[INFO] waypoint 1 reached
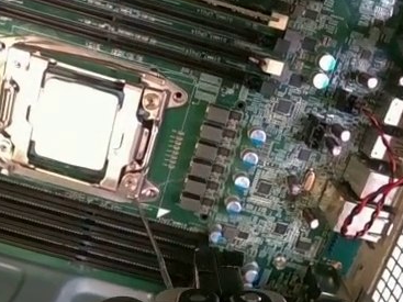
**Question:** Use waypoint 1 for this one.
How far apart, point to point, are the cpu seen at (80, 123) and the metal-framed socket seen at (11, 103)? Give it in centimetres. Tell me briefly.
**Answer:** approx 3.7 centimetres

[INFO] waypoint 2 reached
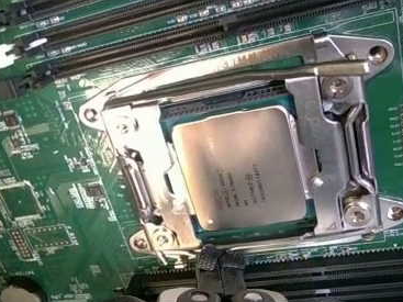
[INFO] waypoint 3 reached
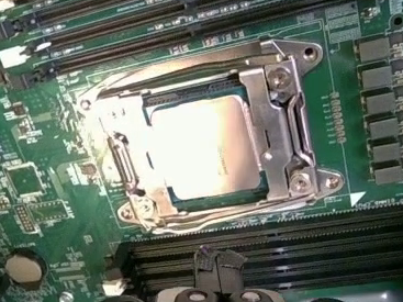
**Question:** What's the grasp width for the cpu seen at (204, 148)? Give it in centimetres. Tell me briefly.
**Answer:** About 4.3 centimetres.

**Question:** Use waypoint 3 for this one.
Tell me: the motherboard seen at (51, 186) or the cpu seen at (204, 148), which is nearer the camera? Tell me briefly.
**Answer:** It looks like the cpu is nearer.

